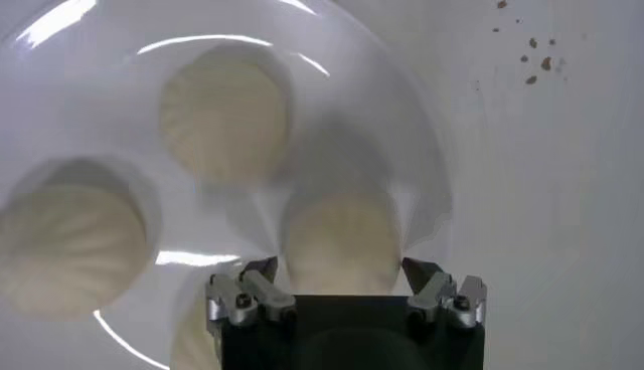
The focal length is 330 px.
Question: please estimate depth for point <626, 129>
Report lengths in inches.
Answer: Roughly 11.3 inches from the viewpoint.

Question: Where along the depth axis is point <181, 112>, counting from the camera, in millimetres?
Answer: Approximately 226 millimetres.

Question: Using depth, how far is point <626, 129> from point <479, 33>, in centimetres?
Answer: 15.8 centimetres or so.

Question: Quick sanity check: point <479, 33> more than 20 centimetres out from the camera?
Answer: Yep

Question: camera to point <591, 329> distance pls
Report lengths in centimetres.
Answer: Approximately 29.5 centimetres.

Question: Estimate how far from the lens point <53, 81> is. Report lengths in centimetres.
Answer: It's roughly 20.6 centimetres from the lens.

